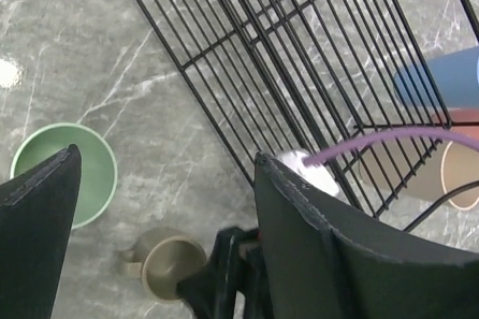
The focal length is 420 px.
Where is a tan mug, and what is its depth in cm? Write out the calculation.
Pixel: (164, 256)
Opposite edges: (142, 283), (182, 232)
Size in the image = √((182 - 142)² + (283 - 232)²) = 65 px
Actual size ≈ 5.9 cm
Depth = focal length · actual size / size in the image = 420 · 5.9 / 65 = 38.1 cm
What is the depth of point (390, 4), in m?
0.64
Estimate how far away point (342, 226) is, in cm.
8.2
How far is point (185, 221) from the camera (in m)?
0.47
